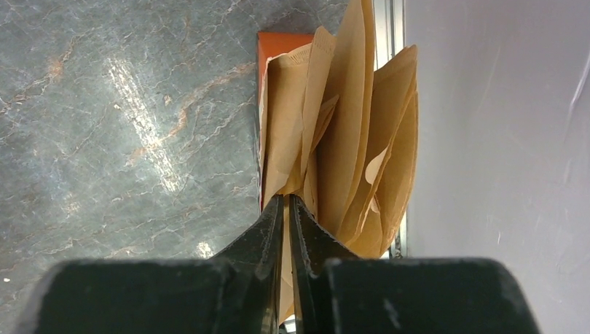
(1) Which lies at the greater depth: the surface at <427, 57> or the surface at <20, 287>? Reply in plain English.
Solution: The surface at <20, 287> lies farther out.
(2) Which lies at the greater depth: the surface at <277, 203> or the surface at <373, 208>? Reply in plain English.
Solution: The surface at <373, 208> lies farther out.
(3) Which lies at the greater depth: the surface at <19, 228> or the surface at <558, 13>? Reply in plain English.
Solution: The surface at <19, 228> lies farther out.
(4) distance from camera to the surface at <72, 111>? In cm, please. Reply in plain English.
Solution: 29.0 centimeters, roughly.
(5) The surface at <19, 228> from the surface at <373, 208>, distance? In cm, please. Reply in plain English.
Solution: My estimate is 40.2 centimeters.
